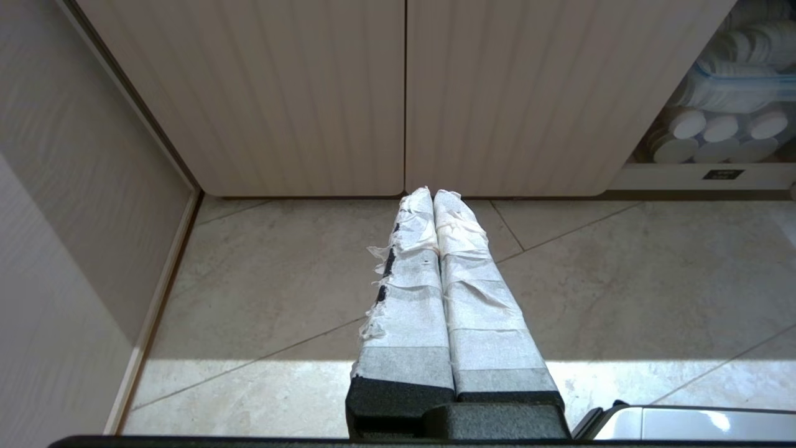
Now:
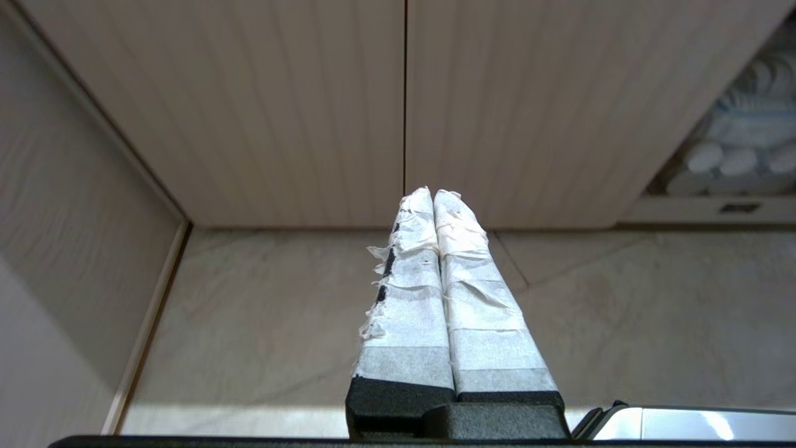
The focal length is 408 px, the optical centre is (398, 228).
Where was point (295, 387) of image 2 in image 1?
[302, 342]
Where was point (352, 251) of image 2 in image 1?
[356, 219]
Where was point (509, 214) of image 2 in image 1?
[503, 184]
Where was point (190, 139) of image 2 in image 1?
[204, 105]
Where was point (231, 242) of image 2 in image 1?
[240, 212]
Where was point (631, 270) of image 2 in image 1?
[621, 236]
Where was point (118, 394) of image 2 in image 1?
[136, 348]
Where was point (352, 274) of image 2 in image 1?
[356, 240]
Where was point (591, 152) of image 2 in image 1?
[579, 115]
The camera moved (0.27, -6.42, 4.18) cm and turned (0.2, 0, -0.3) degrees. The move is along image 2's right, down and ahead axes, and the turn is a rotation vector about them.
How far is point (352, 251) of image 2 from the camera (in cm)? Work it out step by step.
In image 1: (356, 219)
Lens distortion: small
Corrected for the turn = (356, 219) rotated by (-0.2, 0, 0.3) degrees = (356, 220)
Parallax in y = 220 - 251 = -31 px
Pixels from centre = 220 - 228 = -8 px
Depth = (focal length * move down - pixels from centre * move ahead) / parallax = (408 * (-6.42) - (-8) * 4.18) / (-31) = (-2619.36 - (-33.44)) / (-31) = -2585.92 / (-31) = 83.4 cm
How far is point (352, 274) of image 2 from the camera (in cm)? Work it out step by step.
In image 1: (356, 240)
Lens distortion: small
Corrected for the turn = (356, 240) rotated by (-0.2, 0, 0.3) degrees = (356, 241)
Parallax in y = 241 - 274 = -33 px
Pixels from centre = 241 - 228 = 13 px
Depth = (focal length * move down - pixels from centre * move ahead) / parallax = (408 * (-6.42) - 13 * 4.18) / (-33) = (-2619.36 - 54.34) / (-33) = -2673.7 / (-33) = 81.0 cm
